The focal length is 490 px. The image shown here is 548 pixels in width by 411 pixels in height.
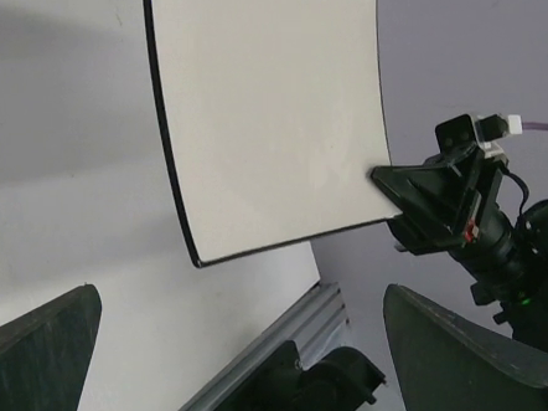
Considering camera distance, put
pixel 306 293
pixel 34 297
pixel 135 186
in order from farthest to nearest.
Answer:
pixel 306 293, pixel 135 186, pixel 34 297

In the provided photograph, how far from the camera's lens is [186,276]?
547 millimetres

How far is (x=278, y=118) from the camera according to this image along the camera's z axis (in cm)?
31.6

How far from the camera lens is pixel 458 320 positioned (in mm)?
111

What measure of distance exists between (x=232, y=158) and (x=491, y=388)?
0.709 ft

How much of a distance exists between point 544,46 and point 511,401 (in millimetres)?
726

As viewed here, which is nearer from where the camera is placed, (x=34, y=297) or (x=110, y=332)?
(x=34, y=297)

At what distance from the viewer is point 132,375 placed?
0.451 metres

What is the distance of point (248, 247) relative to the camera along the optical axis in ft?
0.925

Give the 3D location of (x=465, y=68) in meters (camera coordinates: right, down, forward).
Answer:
(0.274, -0.195, 0.728)

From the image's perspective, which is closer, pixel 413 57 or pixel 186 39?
pixel 186 39

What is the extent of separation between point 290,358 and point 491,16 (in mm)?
547

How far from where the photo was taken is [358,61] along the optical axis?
14.97 inches

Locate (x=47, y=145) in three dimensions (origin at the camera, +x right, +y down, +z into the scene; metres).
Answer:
(-0.202, -0.053, 0.426)

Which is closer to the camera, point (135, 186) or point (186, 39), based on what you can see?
point (186, 39)

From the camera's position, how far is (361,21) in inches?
15.08

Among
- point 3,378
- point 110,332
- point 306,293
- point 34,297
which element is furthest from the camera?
point 306,293

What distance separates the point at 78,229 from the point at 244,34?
243 mm

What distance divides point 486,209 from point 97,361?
1.187ft

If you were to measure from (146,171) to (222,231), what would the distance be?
283 mm

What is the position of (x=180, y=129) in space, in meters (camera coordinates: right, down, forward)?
(-0.050, -0.040, 0.258)

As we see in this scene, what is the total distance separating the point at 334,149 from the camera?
0.355 metres

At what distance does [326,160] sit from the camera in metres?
0.347
